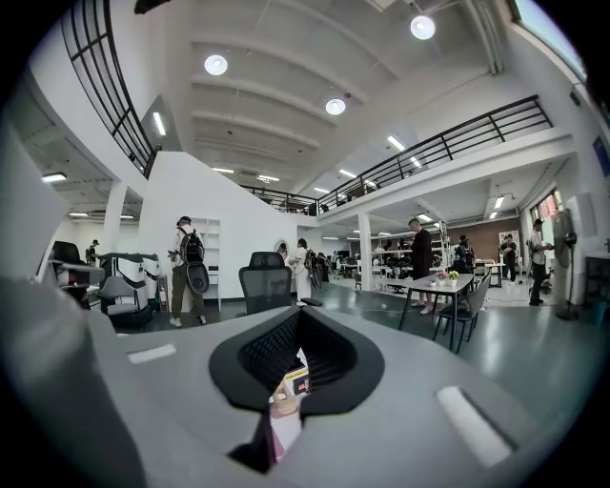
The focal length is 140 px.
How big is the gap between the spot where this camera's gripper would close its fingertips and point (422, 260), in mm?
2926

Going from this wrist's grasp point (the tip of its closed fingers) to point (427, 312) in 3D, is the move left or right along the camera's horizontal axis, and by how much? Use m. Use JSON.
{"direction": "right", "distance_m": 2.156}

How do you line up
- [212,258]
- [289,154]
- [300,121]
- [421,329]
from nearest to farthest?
[421,329], [212,258], [300,121], [289,154]

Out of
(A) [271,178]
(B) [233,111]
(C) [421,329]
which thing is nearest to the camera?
(C) [421,329]

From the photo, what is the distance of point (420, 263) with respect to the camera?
2128 millimetres

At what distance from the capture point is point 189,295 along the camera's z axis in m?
2.30

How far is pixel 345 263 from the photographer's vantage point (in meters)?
7.16

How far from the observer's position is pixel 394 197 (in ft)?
10.55

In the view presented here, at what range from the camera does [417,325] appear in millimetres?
1630

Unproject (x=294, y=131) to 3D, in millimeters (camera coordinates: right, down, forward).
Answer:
(-382, -4798, 5521)

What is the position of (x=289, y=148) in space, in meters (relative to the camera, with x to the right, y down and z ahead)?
(-0.712, -4.512, 6.453)

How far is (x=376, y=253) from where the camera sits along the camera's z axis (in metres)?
3.71

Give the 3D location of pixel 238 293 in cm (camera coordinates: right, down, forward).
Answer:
(-154.5, 129.5, 314.2)

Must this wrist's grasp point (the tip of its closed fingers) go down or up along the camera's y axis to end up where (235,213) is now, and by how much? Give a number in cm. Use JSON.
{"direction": "up", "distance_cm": 66.4}

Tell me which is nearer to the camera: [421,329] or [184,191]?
[421,329]

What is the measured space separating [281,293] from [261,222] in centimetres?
266.6

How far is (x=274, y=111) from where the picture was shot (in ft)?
14.63

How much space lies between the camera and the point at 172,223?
8.159 feet

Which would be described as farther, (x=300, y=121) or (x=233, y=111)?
(x=300, y=121)

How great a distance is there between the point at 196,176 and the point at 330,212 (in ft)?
14.66

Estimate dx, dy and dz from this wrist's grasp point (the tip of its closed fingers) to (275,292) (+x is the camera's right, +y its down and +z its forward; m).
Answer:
(-0.258, 0.457, 1.208)

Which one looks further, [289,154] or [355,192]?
[289,154]

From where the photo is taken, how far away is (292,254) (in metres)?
4.06

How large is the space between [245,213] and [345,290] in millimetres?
3850

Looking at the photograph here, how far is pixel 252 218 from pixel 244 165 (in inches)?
231.16

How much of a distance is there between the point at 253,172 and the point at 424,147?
8.29 m

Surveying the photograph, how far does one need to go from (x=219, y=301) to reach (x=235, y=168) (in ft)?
25.78
